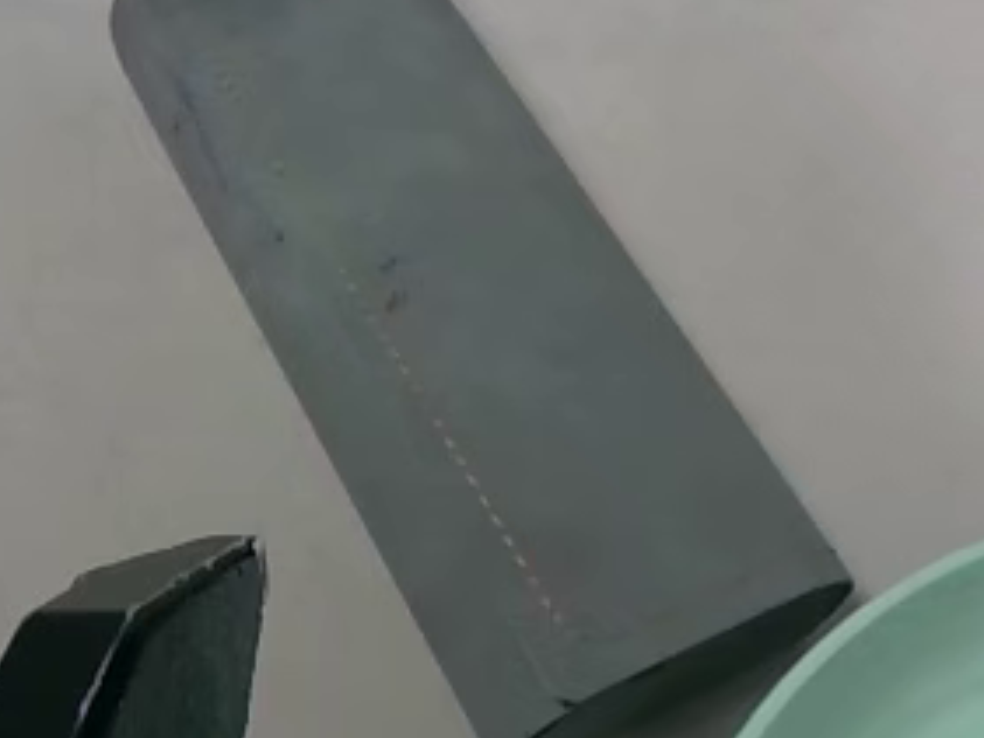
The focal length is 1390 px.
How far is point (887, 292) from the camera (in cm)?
26.6
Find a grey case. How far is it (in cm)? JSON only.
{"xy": [597, 543], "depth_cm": 21.2}
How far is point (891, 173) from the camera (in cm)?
28.1
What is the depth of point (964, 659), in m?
0.207
